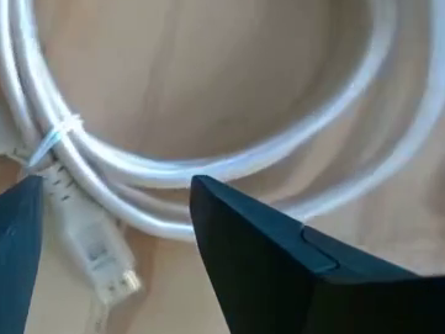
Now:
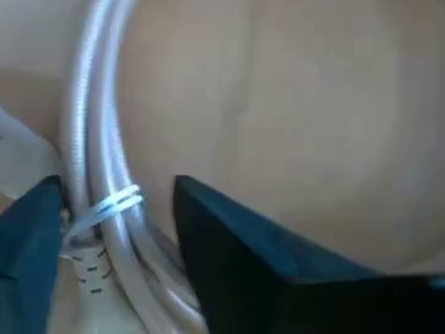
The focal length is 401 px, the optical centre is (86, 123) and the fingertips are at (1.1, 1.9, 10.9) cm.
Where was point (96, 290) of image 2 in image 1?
[64, 197]
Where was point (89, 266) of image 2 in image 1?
[54, 181]
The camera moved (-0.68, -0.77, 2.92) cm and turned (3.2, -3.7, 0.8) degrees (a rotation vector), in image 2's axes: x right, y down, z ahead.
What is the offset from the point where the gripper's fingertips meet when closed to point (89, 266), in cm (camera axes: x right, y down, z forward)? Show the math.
Same point in image 1: (54, 181)
Lens distortion: small
Corrected for the turn = (54, 181) rotated by (-3.2, 3.7, -0.8) degrees = (81, 204)
Shift in y = 204 - 266 = -62 px
Pixels from centre = 204 - 123 = 81 px
Depth = (focal length * move down - pixels from centre * move ahead) / shift = (401 * (-0.77) - 81 * 2.92) / (-62) = (-308.77 - 236.52) / (-62) = -545.29 / (-62) = 8.8 cm
Right of the camera = (x - centre x) * depth / focal length = (89 - 86) * 8.8 / 401 = 0.1 cm
Down from the camera = (y - centre y) * depth / focal length = (266 - 123) * 8.8 / 401 = 3.1 cm
From the fingertips = (right, down, depth) - fingertips = (0.1, 3.1, 8.8) - (1.1, 1.9, 10.9) = (-1.0, 1.2, -2.1) cm
Between the fingers? yes
